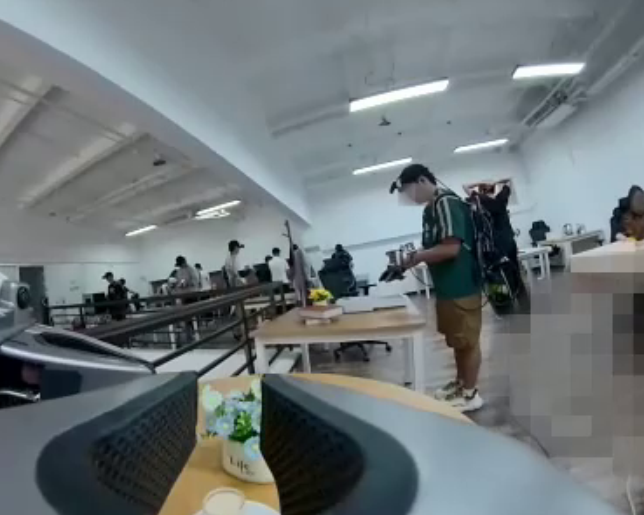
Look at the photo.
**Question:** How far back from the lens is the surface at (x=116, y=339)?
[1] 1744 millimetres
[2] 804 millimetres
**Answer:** [2] 804 millimetres

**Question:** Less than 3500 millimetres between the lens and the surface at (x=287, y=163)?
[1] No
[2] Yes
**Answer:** [1] No

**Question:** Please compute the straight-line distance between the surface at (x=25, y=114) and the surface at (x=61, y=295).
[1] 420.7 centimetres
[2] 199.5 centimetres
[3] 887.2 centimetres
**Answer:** [1] 420.7 centimetres

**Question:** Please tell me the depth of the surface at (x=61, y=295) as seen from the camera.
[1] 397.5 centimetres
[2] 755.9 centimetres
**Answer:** [1] 397.5 centimetres

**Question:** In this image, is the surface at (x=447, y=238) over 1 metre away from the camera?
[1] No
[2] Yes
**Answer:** [2] Yes

